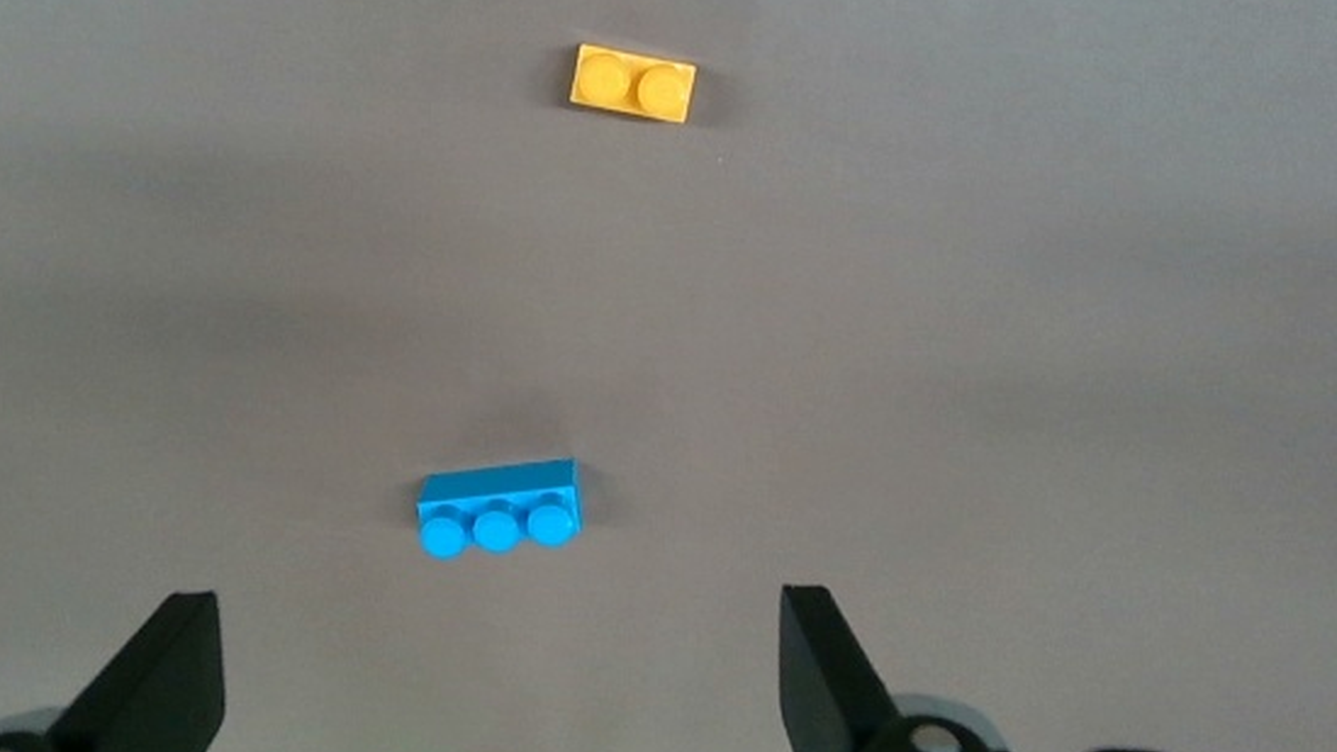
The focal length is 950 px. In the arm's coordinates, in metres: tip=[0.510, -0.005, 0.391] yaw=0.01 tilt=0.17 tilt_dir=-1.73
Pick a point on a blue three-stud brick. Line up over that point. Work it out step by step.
Blue three-stud brick: pixel (493, 507)
Going straight down, the gripper lands at: (566, 183)
Error right in the picture ≈ -0.045 m
Error up in the picture ≈ -0.185 m
Picture right, in the arm's axes = (cos(yaw), sin(yaw)) = (cos(0.01), sin(0.01)) = (1.000, 0.010)
Picture up, in the arm's axes = (-sin(yaw), cos(yaw)) = (-0.010, 1.000)
Move = error right × picture right + error up × picture up = -0.045 × (1.000, 0.010) + (-0.185) × (-0.010, 1.000) = (-0.043, -0.185) m
Goal = tip + move = (0.510, -0.005) + (-0.043, -0.185) = (0.467, -0.190) m
Length of the move = √((-0.043)² + (-0.185)²) = 0.190 m
Already lined up (within 0.02 m)? 0.190 ≥ 0.02, so no
